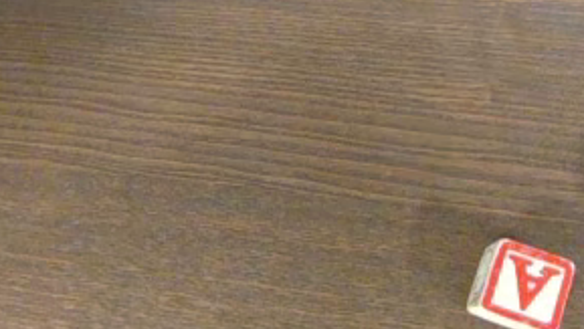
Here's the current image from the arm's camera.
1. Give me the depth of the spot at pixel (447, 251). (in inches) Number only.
11.6
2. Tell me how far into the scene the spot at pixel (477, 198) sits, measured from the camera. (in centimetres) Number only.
30.0
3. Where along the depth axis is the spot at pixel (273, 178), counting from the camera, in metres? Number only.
0.311
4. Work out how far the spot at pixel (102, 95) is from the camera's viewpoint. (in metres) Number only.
0.329
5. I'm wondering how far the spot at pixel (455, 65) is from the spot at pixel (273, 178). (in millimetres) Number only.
103
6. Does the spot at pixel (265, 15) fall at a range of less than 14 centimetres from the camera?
No
